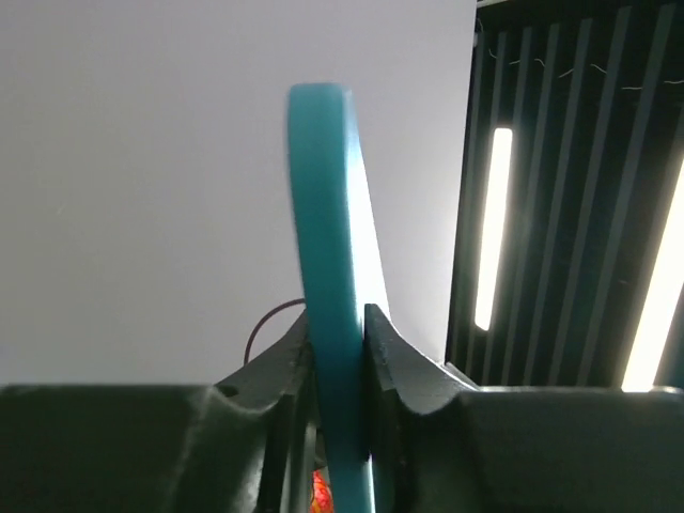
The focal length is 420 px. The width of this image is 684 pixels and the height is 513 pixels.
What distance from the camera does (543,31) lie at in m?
2.96

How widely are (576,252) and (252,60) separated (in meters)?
2.94

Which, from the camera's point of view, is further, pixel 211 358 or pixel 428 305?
pixel 428 305

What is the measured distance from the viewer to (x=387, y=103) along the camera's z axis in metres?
0.74

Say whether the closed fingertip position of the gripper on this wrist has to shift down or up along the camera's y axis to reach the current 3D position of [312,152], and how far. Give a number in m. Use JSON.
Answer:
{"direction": "up", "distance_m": 0.042}

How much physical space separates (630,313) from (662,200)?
2.495 ft

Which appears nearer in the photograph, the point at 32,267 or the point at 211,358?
the point at 32,267

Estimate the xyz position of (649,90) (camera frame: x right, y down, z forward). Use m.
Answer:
(1.776, -0.991, 2.418)

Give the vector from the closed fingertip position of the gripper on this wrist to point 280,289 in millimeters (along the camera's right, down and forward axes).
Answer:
(-121, 37, 636)

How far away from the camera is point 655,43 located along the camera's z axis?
2360 millimetres

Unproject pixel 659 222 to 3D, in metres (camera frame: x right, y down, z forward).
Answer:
(1.916, -0.225, 2.518)

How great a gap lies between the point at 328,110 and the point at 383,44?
70.0cm

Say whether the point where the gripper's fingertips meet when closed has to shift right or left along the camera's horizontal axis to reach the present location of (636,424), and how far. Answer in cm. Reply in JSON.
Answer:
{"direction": "right", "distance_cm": 2.4}

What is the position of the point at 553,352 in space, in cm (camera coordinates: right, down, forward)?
(163.5, 72.8, 327.0)

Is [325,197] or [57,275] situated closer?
[325,197]

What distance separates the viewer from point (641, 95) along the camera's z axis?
96.90 inches

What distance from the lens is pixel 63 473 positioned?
0.03 meters

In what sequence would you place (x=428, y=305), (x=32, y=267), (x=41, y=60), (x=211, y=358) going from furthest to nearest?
(x=428, y=305) > (x=211, y=358) > (x=32, y=267) > (x=41, y=60)

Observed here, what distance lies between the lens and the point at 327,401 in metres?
0.11

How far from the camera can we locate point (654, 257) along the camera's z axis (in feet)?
8.45

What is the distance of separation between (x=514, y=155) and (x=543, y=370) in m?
1.74

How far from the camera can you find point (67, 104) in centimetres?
55.8

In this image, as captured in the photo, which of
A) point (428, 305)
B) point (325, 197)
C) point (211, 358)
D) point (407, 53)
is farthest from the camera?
point (428, 305)

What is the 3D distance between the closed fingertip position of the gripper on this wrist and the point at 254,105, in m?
0.59

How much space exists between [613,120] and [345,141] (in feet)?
10.29

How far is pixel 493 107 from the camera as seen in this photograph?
3249 millimetres

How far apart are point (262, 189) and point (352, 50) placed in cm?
27.5
